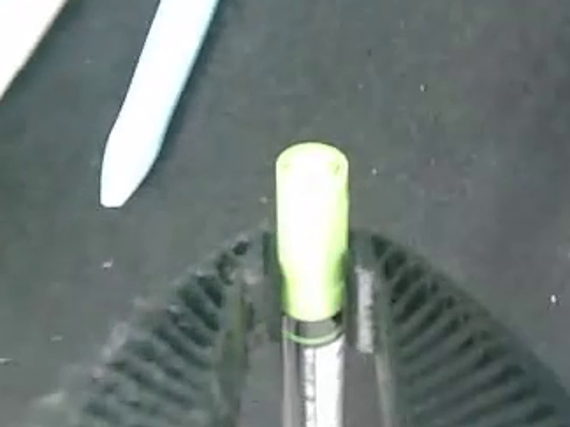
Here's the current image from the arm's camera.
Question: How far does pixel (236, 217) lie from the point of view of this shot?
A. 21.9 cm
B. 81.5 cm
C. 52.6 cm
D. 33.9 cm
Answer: A. 21.9 cm

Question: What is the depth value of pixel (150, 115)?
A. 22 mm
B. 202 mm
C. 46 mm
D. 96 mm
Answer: B. 202 mm

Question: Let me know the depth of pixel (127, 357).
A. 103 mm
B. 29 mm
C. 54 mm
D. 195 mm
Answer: A. 103 mm

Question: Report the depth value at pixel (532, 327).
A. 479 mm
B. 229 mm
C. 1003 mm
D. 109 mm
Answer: B. 229 mm

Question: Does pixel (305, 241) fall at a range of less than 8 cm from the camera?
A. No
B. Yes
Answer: A. No

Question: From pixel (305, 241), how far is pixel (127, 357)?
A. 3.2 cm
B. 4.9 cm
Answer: A. 3.2 cm

